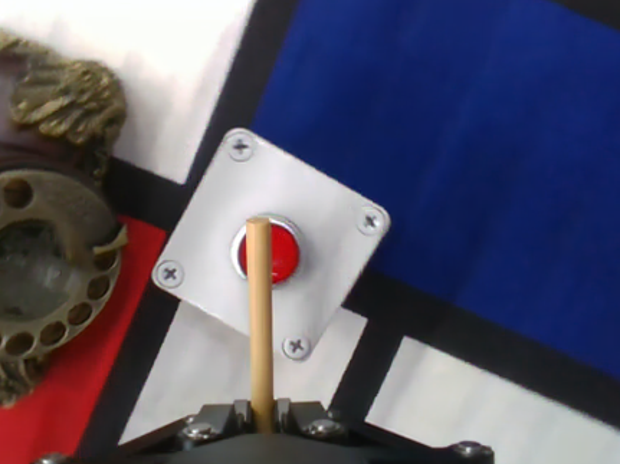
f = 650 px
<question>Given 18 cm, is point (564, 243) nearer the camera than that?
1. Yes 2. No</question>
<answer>2</answer>
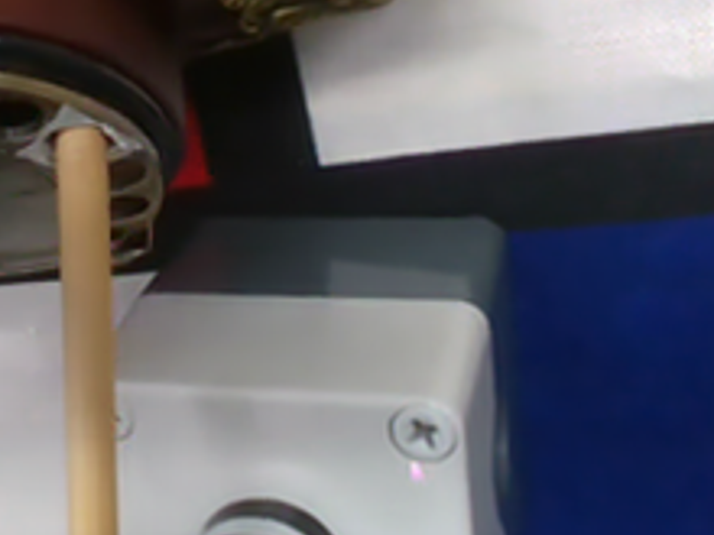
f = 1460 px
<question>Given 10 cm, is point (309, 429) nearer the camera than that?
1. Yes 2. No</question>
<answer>2</answer>
